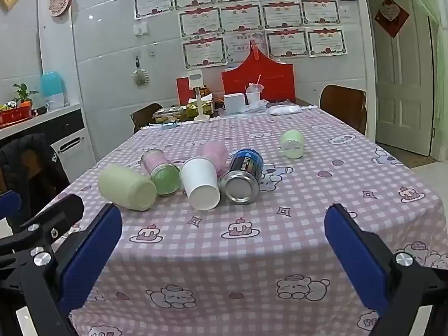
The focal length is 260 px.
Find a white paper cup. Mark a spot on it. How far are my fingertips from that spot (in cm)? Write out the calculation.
Where the fingertips would meet: at (225, 204), depth ~ 12.9 cm
White paper cup: at (199, 172), depth ~ 44.8 cm
Forward = object depth - fingertip depth = 44.8 - 12.9 = 31.9 cm
Right of the fingertips ~ -4.3 cm
Down from the fingertips ~ 3.0 cm
Distance = sqrt(forward**2 + right**2 + down**2) = sqrt(31.9**2 + (-4.3)**2 + 3.0**2) = 32.3 cm
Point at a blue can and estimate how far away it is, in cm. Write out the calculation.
Pixel: (240, 185)
Edge pixels: (226, 173), (260, 178)
Span in the image = sqrt((260 - 226)**2 + (178 - 173)**2) = 34 px
Actual span ~ 5.8 cm
Depth = focal length * actual span / span in the image = 260 * 5.8 / 34 = 44.4 cm
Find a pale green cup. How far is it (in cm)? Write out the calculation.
Pixel: (293, 140)
Edge pixels: (292, 129), (292, 158)
Span in the image = 158 - 129 = 29 px
Actual span ~ 7.0 cm
Depth = focal length * actual span / span in the image = 260 * 7.0 / 29 = 62.8 cm
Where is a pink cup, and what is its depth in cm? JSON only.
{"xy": [215, 151], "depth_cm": 57.0}
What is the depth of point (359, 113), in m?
0.950
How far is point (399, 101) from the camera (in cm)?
211.8
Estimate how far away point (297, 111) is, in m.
1.074
